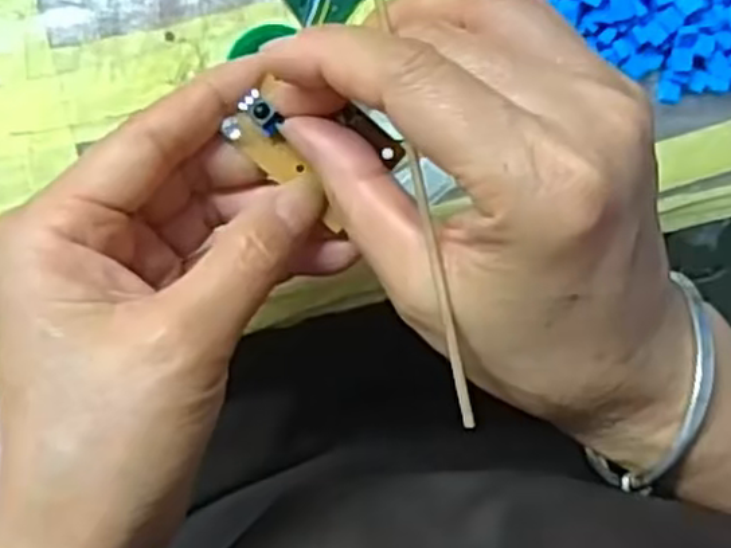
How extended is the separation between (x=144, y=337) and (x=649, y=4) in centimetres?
21.9

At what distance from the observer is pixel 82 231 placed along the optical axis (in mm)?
220

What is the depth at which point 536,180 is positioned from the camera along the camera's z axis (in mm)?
188

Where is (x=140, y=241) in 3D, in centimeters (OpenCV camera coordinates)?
(-6.1, -0.9, 24.7)

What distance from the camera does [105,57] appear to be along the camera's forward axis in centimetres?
30.6

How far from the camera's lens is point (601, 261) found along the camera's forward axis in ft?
0.658

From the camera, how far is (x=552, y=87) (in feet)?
0.668

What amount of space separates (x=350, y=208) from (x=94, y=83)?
0.126 metres

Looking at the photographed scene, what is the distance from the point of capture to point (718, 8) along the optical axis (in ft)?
1.066

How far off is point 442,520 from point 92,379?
4.39 inches

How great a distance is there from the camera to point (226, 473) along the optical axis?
36.8 cm

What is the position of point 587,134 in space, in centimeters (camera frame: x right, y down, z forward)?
(4.7, -3.0, 19.6)

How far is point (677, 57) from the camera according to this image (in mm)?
330

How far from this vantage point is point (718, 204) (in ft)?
1.138

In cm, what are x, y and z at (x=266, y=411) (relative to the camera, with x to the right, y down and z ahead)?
(-3.9, 5.3, 36.8)

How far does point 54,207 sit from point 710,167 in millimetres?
242
